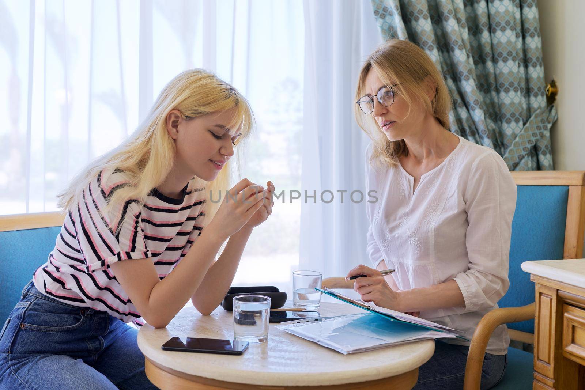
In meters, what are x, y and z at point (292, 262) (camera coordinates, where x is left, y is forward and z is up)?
(0.00, 2.41, -0.35)

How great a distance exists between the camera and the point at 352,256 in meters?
2.49

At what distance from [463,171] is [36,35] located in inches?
65.4

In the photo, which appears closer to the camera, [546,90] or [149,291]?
[149,291]

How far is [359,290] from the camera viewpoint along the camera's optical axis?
132cm

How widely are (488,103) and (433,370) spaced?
1.60 meters

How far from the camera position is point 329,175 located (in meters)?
2.46

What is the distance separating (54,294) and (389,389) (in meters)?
0.91

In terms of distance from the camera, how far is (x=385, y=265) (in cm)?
174

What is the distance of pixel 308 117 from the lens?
94.0 inches

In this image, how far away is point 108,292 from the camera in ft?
4.23

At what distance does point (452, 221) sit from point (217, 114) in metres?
0.78

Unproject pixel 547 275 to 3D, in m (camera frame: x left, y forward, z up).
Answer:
(-0.58, 1.07, -0.18)

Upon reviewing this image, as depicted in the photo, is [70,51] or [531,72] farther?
[531,72]

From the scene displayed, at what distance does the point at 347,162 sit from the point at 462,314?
120 cm

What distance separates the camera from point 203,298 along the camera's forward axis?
1.35 m

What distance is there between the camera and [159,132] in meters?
1.32

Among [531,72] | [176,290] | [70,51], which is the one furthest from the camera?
[531,72]

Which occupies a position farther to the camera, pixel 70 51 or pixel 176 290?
pixel 70 51

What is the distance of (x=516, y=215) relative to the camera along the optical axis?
186cm

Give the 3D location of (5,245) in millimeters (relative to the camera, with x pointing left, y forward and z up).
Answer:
(895, 1467, -159)

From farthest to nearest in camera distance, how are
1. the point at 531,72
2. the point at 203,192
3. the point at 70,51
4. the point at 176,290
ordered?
the point at 531,72 > the point at 70,51 > the point at 203,192 > the point at 176,290

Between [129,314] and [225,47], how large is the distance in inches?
53.0
